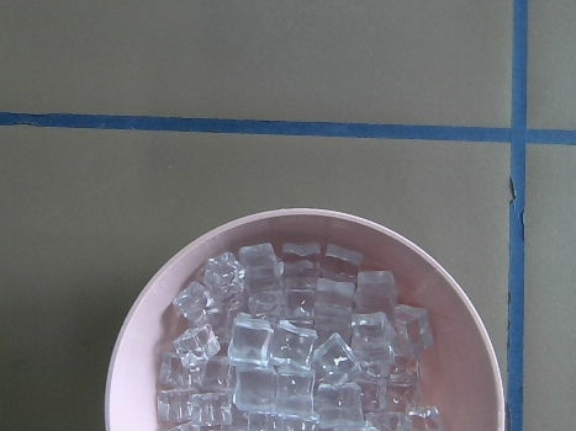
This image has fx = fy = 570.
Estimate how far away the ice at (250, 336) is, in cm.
32.7
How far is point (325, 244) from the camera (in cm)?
34.5
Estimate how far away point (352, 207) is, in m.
0.394
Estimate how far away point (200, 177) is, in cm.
40.1
